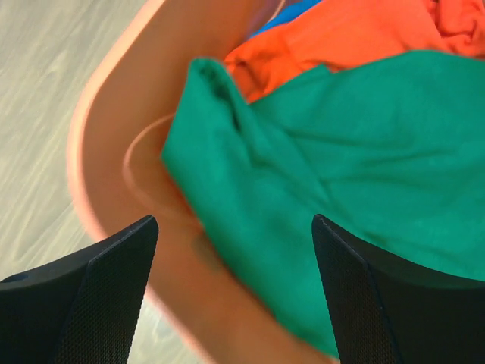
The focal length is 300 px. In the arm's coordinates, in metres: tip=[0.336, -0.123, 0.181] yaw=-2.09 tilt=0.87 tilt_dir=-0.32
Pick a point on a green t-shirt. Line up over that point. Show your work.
Green t-shirt: pixel (235, 220)
Going straight down, the gripper lands at: (256, 209)
Offset right in the picture ≈ -0.015 m
Offset up in the picture ≈ -0.008 m
Picture right, in the arm's axes = (cos(yaw), sin(yaw)) = (cos(-2.09), sin(-2.09)) = (-0.496, -0.868)
Picture up, in the arm's axes = (-sin(yaw), cos(yaw)) = (0.868, -0.496)
Move = offset right * picture right + offset up * picture up = -0.015 * (-0.496, -0.868) + (-0.008) * (0.868, -0.496) = (0.000, 0.017) m
Target = tip + move = (0.336, -0.123) + (0.000, 0.017) = (0.336, -0.106) m
Distance to move = sqrt(0.000^2 + 0.017^2) = 0.017 m
Lined up already (within 0.02 m)? 0.017 < 0.02, so yes
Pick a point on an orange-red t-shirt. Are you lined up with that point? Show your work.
Orange-red t-shirt: pixel (356, 34)
Going straight down, the gripper lands at: (256, 209)
Offset right in the picture ≈ 0.069 m
Offset up in the picture ≈ 0.119 m
Picture right, in the arm's axes = (cos(yaw), sin(yaw)) = (cos(-2.09), sin(-2.09)) = (-0.496, -0.868)
Picture up, in the arm's axes = (-sin(yaw), cos(yaw)) = (0.868, -0.496)
Move = offset right * picture right + offset up * picture up = 0.069 * (-0.496, -0.868) + 0.119 * (0.868, -0.496) = (0.069, -0.119) m
Target = tip + move = (0.336, -0.123) + (0.069, -0.119) = (0.405, -0.242) m
Distance to move = sqrt(0.069^2 + (-0.119)^2) = 0.138 m
Lined up (within 0.02 m)? 0.138 >= 0.02, so no
